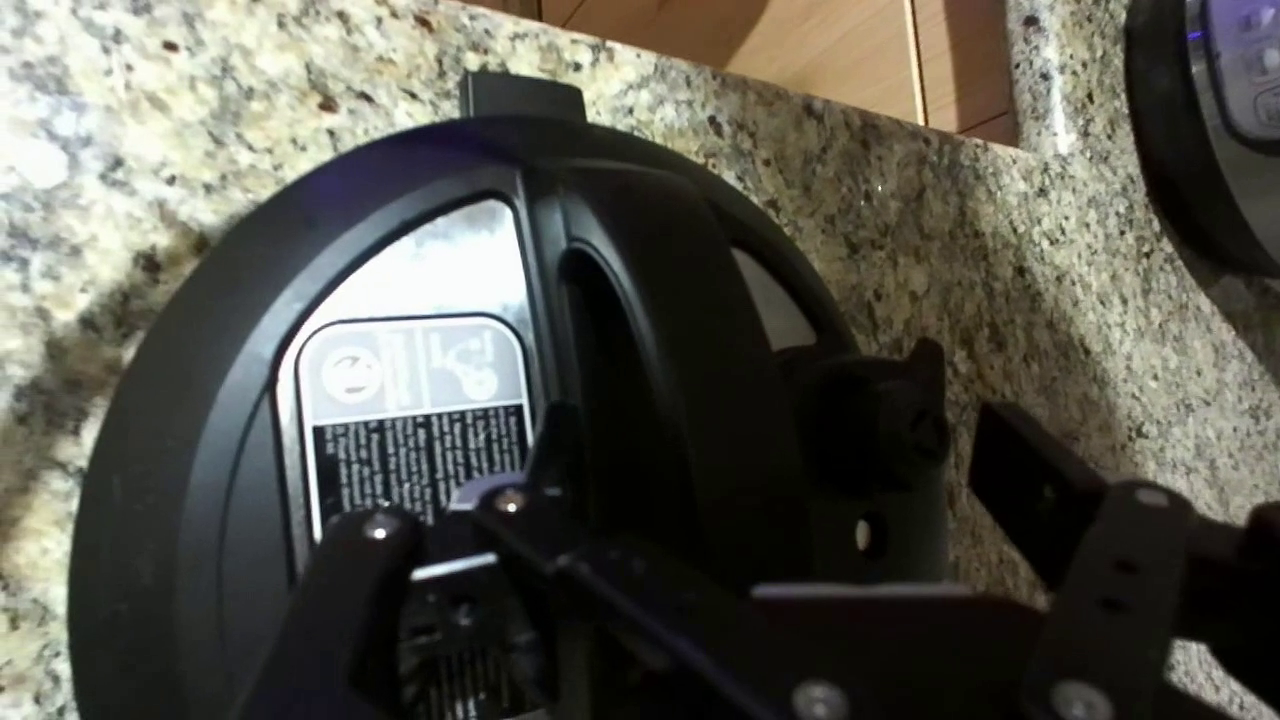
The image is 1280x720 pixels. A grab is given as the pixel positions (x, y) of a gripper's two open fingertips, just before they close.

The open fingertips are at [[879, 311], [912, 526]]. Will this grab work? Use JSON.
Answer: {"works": false, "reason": "slips"}

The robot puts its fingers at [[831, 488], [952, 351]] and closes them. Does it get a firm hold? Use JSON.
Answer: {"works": false, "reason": "slips"}

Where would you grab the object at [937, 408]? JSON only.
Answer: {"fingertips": [[817, 419], [968, 432]]}

